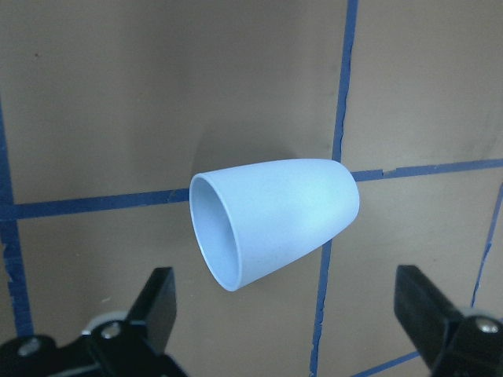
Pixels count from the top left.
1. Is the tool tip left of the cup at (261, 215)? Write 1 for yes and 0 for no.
0
